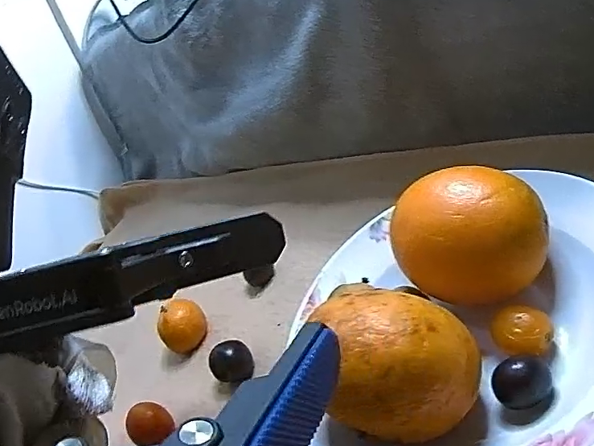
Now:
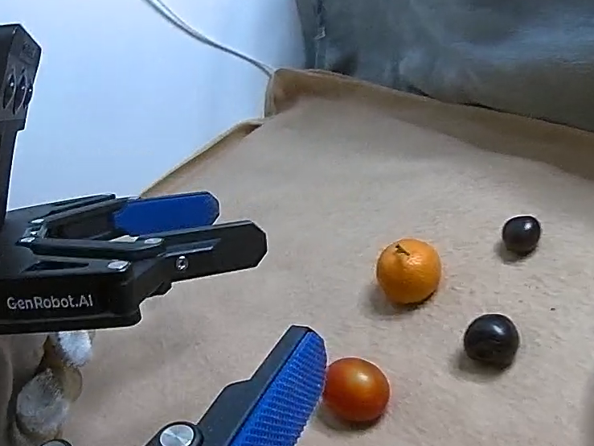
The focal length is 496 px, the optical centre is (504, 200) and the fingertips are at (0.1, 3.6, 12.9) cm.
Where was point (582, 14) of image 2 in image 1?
[259, 67]
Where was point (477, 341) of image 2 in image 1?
[215, 365]
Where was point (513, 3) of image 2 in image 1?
[217, 77]
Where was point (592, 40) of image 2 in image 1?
[271, 85]
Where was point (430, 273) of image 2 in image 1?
[190, 322]
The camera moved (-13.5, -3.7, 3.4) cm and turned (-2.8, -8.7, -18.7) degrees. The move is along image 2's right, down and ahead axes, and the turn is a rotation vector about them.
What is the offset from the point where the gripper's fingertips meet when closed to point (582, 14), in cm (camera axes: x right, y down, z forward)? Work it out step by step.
In image 1: (259, 67)
Lens distortion: too large to triangulate
Depth ≈ 29.8 cm
Right of the camera ≈ 5.0 cm
Down from the camera ≈ -11.8 cm
Offset = (right, down, depth) − fingertips = (5.0, -11.8, 29.8) − (0.1, 3.6, 12.9) = (4.9, -15.4, 16.9) cm
If I closed now, would that point be between the fingertips? no
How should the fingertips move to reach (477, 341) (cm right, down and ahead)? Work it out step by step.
In image 1: (215, 365)
Lens distortion: too large to triangulate
Depth ≈ 23.2 cm
Right of the camera ≈ -1.3 cm
Down from the camera ≈ 6.8 cm
Offset = (right, down, depth) − fingertips = (-1.3, 6.8, 23.2) − (0.1, 3.6, 12.9) = (-1.4, 3.2, 10.3) cm
If I closed now, would that point be between the fingertips? no
